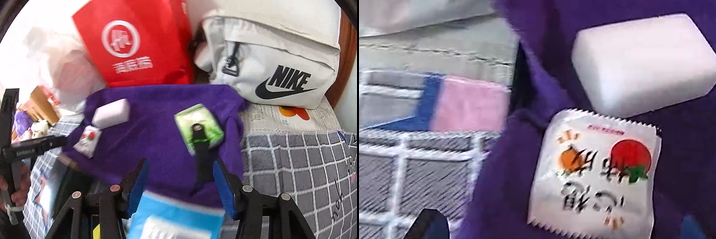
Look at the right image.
Query: I'm curious how wide the white foam block at (x=648, y=63) is.
[a] 3.0 cm
[b] 1.6 cm
[c] 5.5 cm
Result: [c] 5.5 cm
Query: Guess how far the white foam block at (x=648, y=63) is from the lens.
[a] 32.2 cm
[b] 21.5 cm
Result: [b] 21.5 cm
Query: Tell me the distance between the white foam block at (x=648, y=63) and the white snack packet at (x=597, y=174).
[a] 15.0 cm
[b] 7.1 cm
[c] 10.3 cm
Result: [b] 7.1 cm
